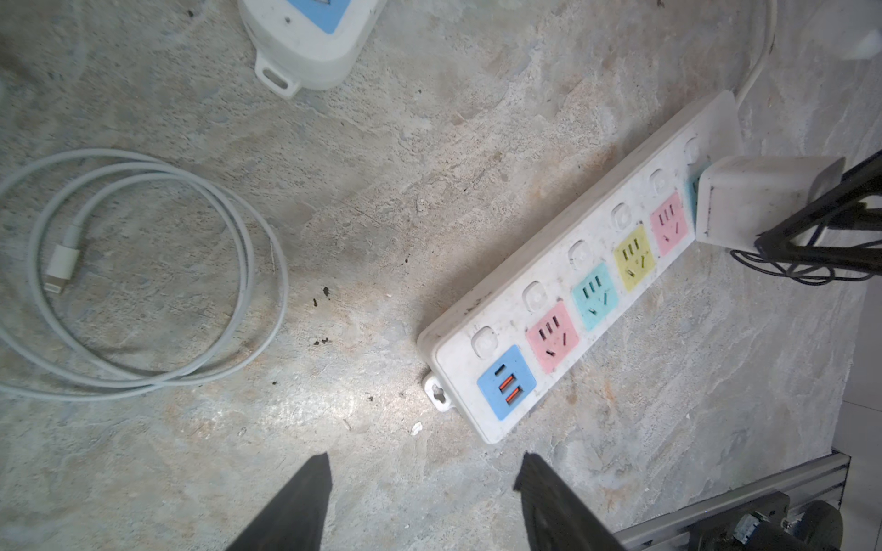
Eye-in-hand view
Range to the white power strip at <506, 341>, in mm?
182
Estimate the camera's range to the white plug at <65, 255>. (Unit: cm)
12.4
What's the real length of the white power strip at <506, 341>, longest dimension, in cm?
31.5
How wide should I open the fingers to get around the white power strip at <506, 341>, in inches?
3.3
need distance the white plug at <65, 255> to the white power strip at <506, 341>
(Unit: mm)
206
